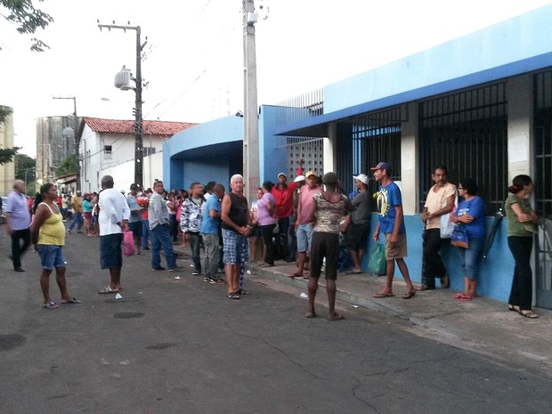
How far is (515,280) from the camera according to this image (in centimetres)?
761

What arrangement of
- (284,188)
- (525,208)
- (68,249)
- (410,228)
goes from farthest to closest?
1. (68,249)
2. (284,188)
3. (410,228)
4. (525,208)

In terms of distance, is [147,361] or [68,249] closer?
[147,361]

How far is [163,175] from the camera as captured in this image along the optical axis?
89.9 ft

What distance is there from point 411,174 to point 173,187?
16854mm

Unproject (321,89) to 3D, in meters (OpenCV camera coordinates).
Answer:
(1.02, -2.62, 13.63)

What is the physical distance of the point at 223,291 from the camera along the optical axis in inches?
389

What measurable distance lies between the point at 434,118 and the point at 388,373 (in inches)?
218

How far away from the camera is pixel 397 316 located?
8.00 meters

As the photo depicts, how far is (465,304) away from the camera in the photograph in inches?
327

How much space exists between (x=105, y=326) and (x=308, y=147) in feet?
25.0

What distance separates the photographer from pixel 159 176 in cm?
2878

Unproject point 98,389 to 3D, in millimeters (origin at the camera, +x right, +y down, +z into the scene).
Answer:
(-1438, 1478, 4953)

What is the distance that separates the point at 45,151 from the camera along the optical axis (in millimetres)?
77438

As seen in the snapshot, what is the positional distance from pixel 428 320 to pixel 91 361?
3.98 m

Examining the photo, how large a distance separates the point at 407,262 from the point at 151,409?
6.67 metres

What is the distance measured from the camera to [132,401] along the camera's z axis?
4.65 meters

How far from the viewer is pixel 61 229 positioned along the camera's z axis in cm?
845

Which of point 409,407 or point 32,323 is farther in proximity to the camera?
point 32,323

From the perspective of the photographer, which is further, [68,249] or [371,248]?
[68,249]

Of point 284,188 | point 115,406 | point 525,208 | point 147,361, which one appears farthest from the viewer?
point 284,188

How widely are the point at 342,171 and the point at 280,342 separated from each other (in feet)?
20.9

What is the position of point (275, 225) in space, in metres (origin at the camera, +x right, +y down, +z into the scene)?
(-0.01, 0.37, 12.16)
